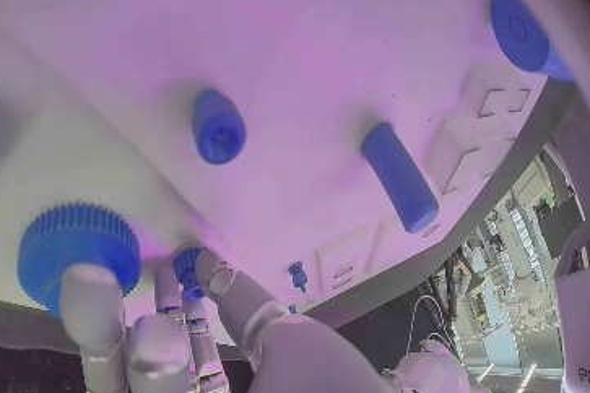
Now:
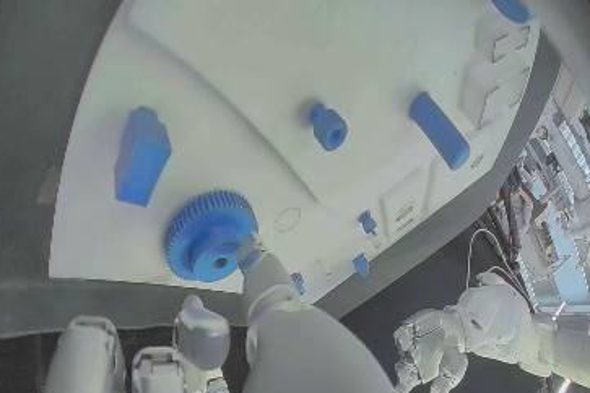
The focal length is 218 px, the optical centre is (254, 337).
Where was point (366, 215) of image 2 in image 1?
[297, 266]
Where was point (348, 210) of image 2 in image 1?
[274, 257]
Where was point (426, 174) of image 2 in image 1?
[372, 234]
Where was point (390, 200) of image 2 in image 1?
[328, 255]
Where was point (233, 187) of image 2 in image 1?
[102, 202]
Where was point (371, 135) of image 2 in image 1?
[304, 164]
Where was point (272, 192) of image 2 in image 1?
[161, 219]
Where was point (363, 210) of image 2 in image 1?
[294, 260]
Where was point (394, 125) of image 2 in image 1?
[339, 159]
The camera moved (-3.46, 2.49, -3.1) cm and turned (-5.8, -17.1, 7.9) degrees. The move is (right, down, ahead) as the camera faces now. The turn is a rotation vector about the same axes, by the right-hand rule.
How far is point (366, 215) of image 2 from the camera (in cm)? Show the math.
Match in image 1: (297, 266)
Lens distortion: too large to triangulate
Estimated depth: about 19.6 cm
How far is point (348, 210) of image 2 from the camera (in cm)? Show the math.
Match in image 1: (274, 257)
Lens distortion: too large to triangulate
Estimated depth: about 18.3 cm
